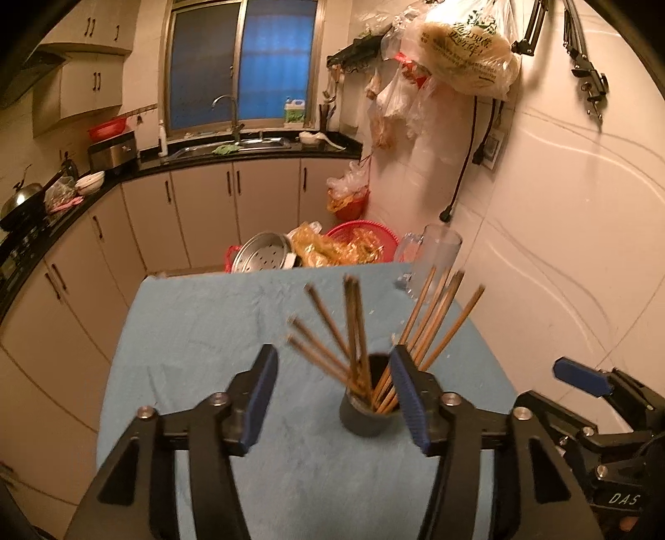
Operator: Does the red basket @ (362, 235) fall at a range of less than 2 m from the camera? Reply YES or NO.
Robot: YES.
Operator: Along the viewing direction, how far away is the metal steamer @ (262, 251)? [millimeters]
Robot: The depth is 889 mm.
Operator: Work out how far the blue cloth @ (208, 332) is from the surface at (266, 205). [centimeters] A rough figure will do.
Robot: I'd say 112 cm.
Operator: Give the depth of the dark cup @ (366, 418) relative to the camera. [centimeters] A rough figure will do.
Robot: It's about 25 cm away.
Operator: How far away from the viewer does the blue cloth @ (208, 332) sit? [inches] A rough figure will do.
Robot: About 16 in from the camera.
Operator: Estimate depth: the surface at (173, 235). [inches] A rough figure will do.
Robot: About 52 in from the camera.
